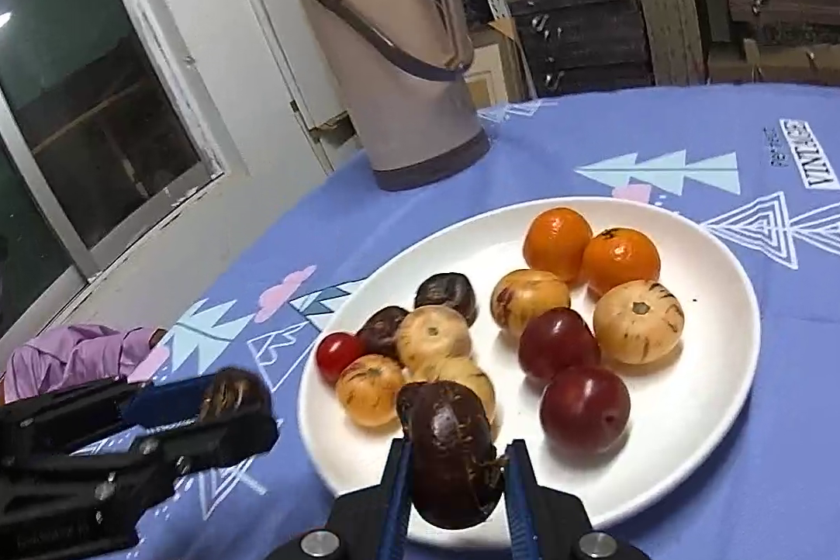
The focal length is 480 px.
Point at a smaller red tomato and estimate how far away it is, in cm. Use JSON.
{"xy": [340, 349], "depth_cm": 27.4}
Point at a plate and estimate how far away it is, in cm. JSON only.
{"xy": [685, 402], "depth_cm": 20.7}
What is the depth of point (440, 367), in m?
0.226
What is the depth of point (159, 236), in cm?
118.7
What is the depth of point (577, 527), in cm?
8.8
